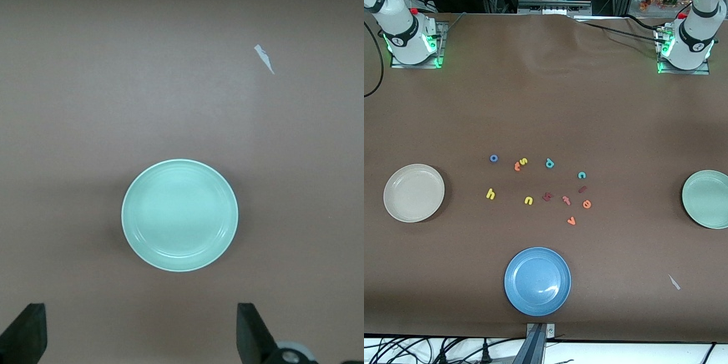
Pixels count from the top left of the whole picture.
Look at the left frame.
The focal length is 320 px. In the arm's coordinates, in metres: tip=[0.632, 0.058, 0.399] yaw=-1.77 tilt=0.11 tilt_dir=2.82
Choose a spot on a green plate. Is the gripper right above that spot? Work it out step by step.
Green plate: pixel (179, 214)
Going straight down, the gripper lands at: (160, 178)
Offset right in the picture ≈ 0.034 m
Offset up in the picture ≈ -0.066 m
Picture right, in the arm's axes = (cos(yaw), sin(yaw)) = (cos(-1.77), sin(-1.77)) = (-0.198, -0.980)
Picture up, in the arm's axes = (-sin(yaw), cos(yaw)) = (0.980, -0.198)
Move = offset right × picture right + offset up × picture up = 0.034 × (-0.198, -0.980) + (-0.066) × (0.980, -0.198) = (-0.071, -0.020) m
New position = tip + move = (0.632, 0.058) + (-0.071, -0.020) = (0.561, 0.038) m
Distance to move = √((-0.071)² + (-0.020)²) = 0.074 m
Lined up (within 0.02 m)? 0.074 ≥ 0.02, so no
